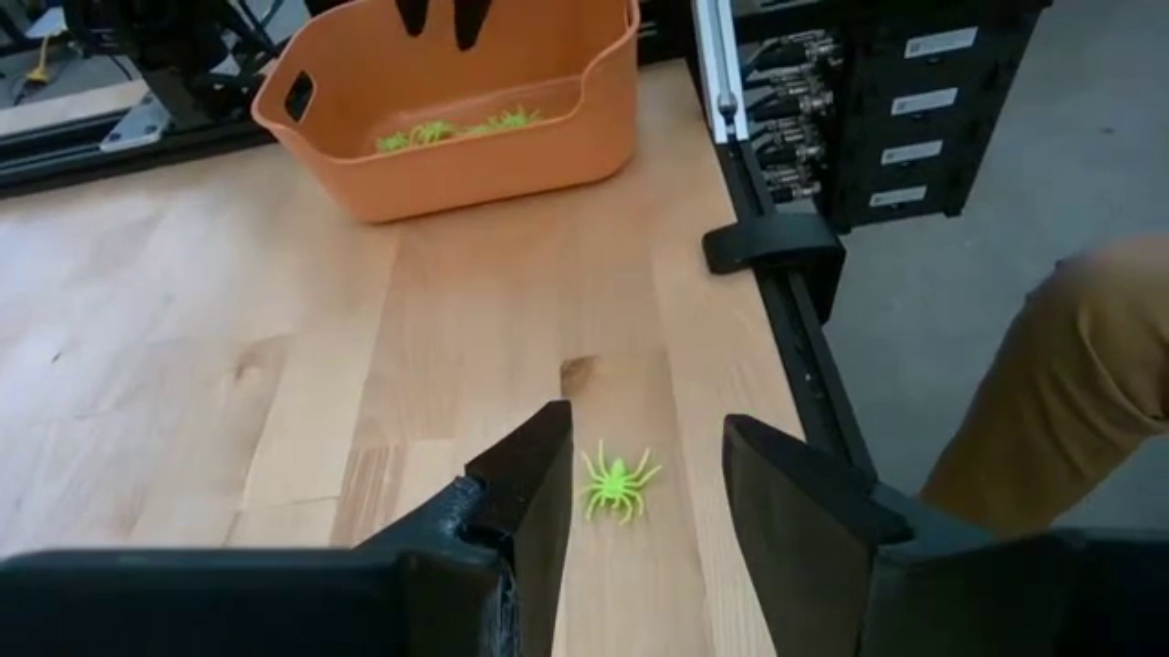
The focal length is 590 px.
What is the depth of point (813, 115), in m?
0.467
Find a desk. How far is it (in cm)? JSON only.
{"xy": [218, 365], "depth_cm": 30.5}
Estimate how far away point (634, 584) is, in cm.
19.7
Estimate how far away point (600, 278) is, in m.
0.293
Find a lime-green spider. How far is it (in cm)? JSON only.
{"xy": [614, 482], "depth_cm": 21.8}
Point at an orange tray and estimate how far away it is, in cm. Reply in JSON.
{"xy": [457, 112], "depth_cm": 41.4}
